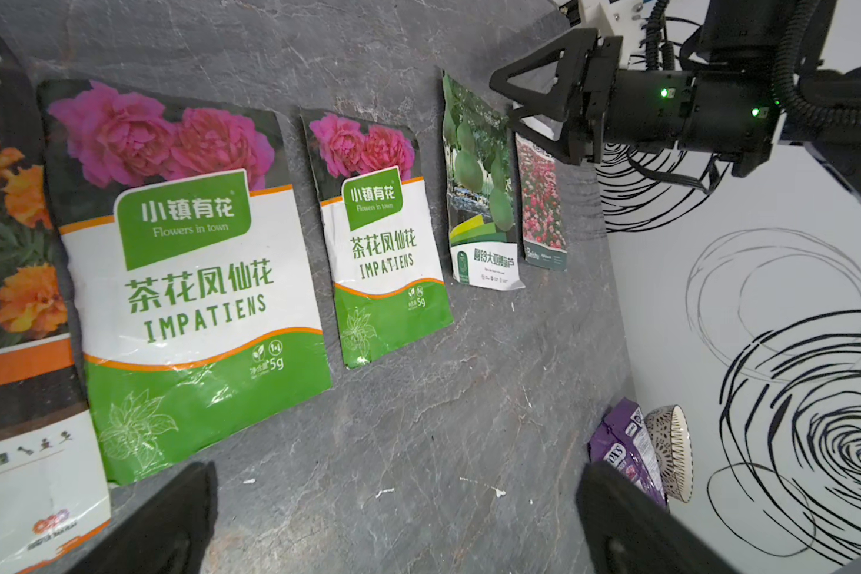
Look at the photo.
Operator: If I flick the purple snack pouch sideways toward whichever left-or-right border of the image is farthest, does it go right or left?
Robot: left
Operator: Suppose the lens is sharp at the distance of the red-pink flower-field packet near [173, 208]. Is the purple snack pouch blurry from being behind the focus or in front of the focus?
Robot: behind the focus
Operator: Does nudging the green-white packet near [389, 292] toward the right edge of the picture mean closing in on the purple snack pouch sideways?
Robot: yes
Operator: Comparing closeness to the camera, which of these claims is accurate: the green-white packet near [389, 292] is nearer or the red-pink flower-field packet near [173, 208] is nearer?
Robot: the red-pink flower-field packet is nearer
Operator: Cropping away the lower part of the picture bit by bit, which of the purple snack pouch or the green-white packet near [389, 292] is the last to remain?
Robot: the green-white packet
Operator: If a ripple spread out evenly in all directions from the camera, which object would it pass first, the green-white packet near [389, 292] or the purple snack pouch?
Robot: the green-white packet
